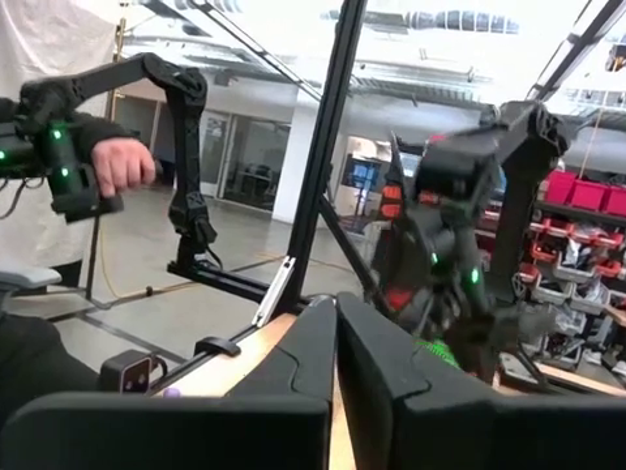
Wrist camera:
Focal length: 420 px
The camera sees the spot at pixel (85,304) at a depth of 2.41 metres.
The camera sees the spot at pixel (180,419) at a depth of 0.03 metres.
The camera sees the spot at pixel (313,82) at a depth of 4.42 metres.
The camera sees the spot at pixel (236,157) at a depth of 4.57 metres.
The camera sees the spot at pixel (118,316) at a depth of 2.35 metres.
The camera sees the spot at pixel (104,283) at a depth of 2.74 metres.
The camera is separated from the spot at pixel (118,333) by 2.17 metres.
